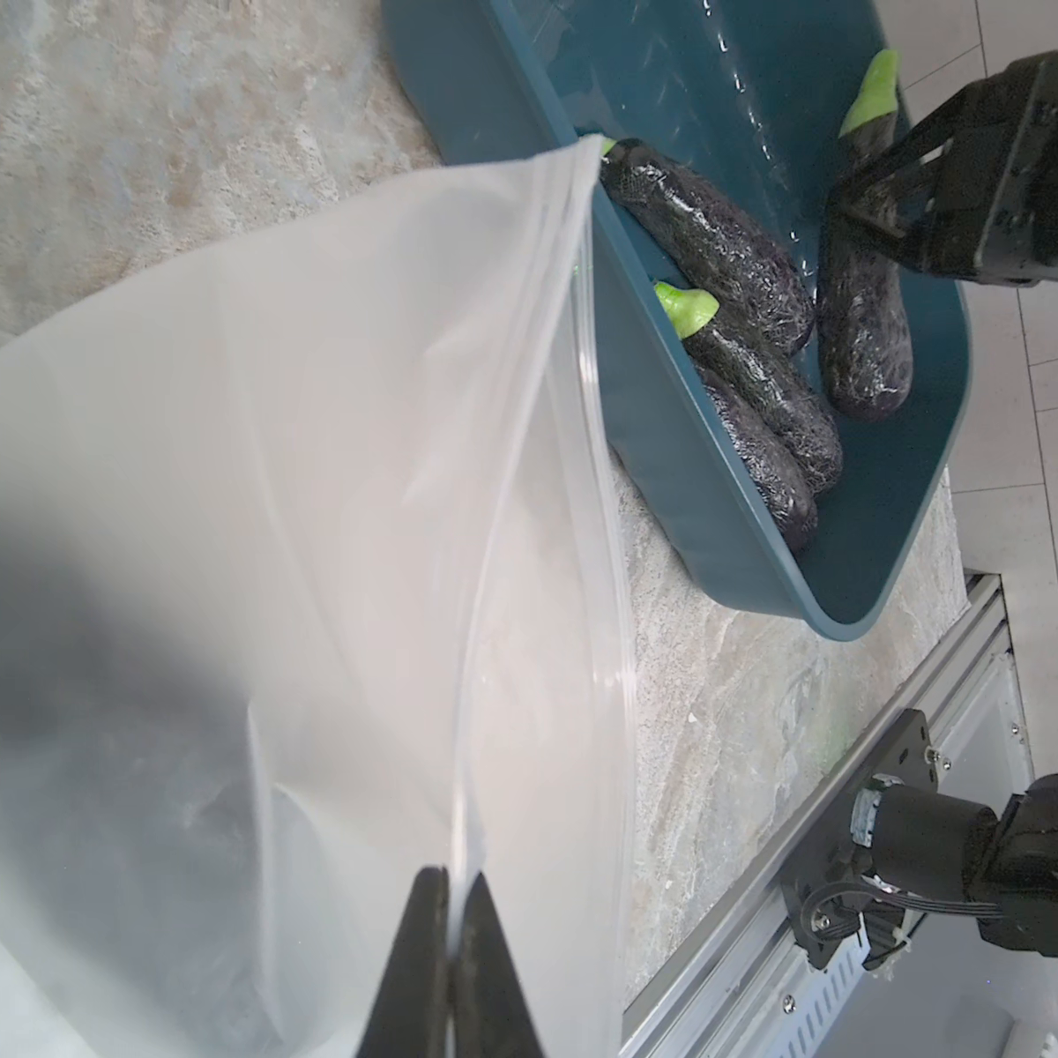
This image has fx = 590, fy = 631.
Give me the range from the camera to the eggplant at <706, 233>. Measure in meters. 0.30 m.
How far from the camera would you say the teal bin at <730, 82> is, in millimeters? 337 mm.
